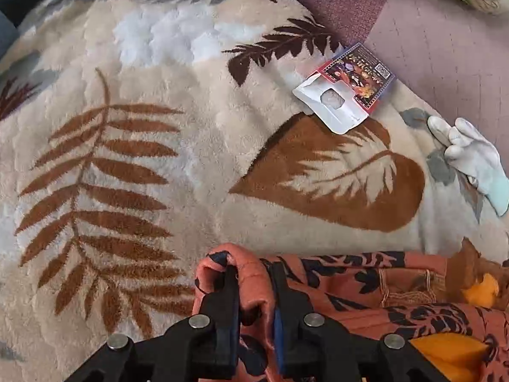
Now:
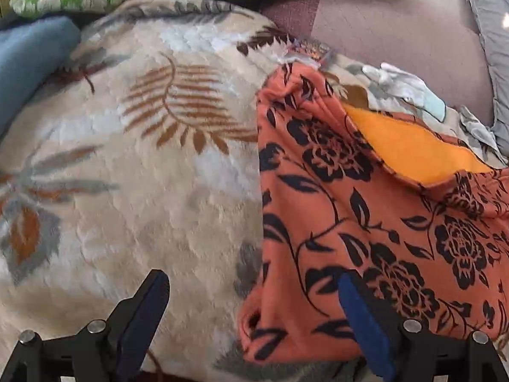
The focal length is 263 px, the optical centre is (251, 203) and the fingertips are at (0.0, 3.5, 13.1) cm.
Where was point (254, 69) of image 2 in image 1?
[244, 117]
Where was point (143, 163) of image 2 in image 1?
[43, 335]
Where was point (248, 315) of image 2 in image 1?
out of view
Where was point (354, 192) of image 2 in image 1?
out of view
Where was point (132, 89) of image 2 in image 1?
[39, 163]
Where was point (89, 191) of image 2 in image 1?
out of view
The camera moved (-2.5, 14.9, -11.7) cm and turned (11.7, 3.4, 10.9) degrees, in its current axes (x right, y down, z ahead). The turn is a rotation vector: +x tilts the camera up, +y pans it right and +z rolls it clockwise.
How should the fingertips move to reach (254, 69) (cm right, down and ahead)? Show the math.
Same point in image 1: (244, 117)
Lens distortion: too large to triangulate
Estimated depth ≈ 30.2 cm
Right of the camera ≈ 0.3 cm
Down from the camera ≈ -17.0 cm
Offset = (right, down, depth) - fingertips = (0.3, -17.0, 30.2) - (0.0, 3.5, 13.1) = (0.3, -20.5, 17.1) cm
Would closing now pinch that exact spot? no
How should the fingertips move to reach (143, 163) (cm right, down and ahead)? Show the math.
Same point in image 1: (43, 335)
Lens distortion: too large to triangulate
Estimated depth ≈ 19.4 cm
Right of the camera ≈ -8.6 cm
Down from the camera ≈ -3.2 cm
Offset = (right, down, depth) - fingertips = (-8.6, -3.2, 19.4) - (0.0, 3.5, 13.1) = (-8.6, -6.7, 6.3) cm
Would closing now pinch that exact spot? no
